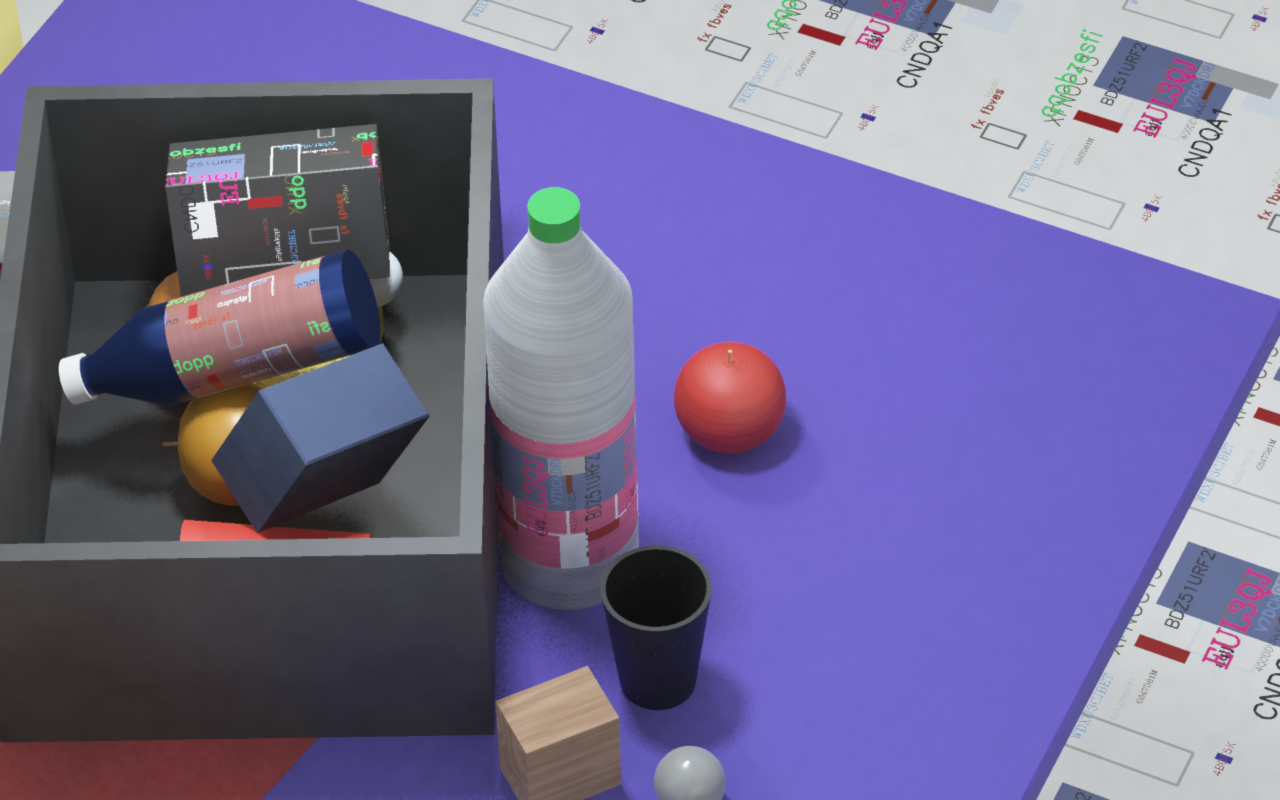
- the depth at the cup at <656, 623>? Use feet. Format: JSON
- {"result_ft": 8.3}
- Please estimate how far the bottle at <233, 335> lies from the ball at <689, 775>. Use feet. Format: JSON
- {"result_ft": 1.3}
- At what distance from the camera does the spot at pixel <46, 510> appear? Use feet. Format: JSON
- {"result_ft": 8.7}
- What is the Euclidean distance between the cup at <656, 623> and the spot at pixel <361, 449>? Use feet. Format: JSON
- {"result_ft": 0.7}
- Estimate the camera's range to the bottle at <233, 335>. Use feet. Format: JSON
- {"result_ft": 8.4}
